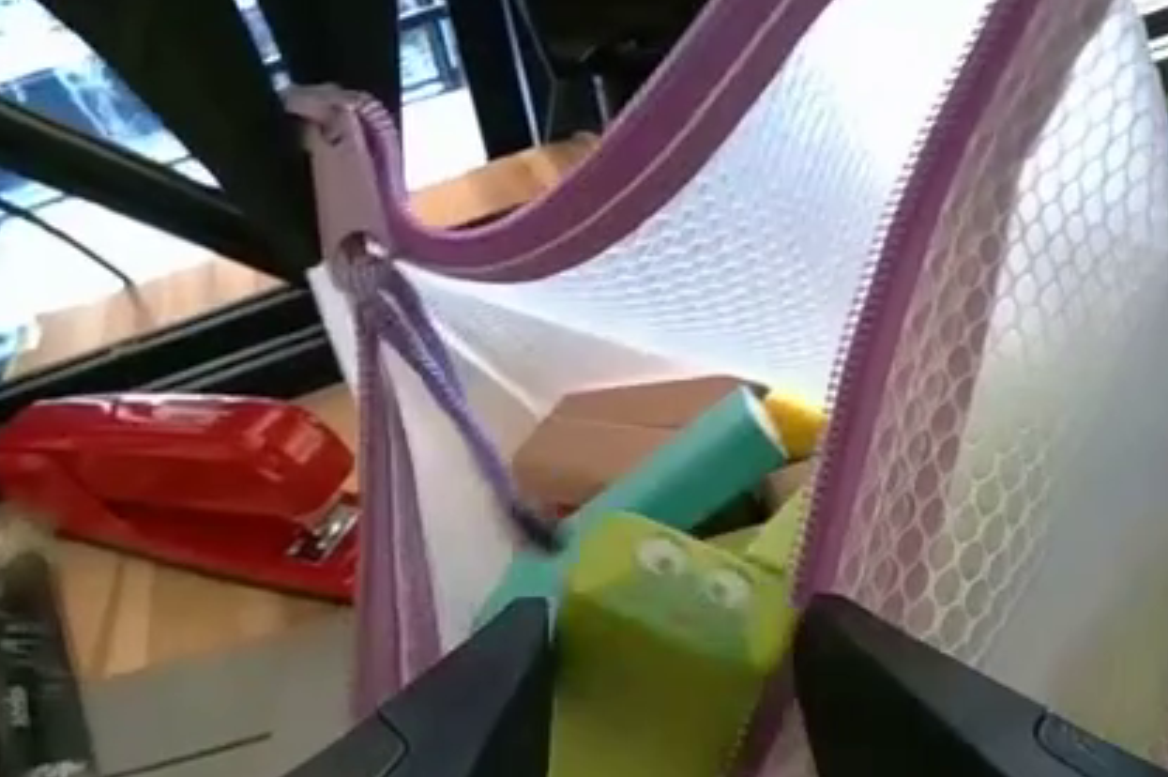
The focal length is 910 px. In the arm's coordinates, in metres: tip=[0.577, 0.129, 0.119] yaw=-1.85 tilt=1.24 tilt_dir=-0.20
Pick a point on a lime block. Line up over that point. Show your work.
Lime block: at (645, 685)
Spot straight below the gripper: (689, 639)
Error right in the image ≈ -0.005 m
Error up in the image ≈ -0.007 m
Image right, in the arm's axes = (cos(yaw), sin(yaw)) = (cos(-1.85), sin(-1.85)) = (-0.276, -0.961)
Image up, in the arm's axes = (-sin(yaw), cos(yaw)) = (0.961, -0.276)
Move = error right · image right + error up · image up = -0.005 · (-0.276, -0.961) + (-0.007) · (0.961, -0.276) = (-0.005, 0.007) m
Goal = tip + move = (0.577, 0.129) + (-0.005, 0.007) = (0.572, 0.136) m
Length of the move = √((-0.005)² + 0.007²) = 0.009 m
Lined up before moving (within 0.02 m)? 0.009 < 0.02, so yes
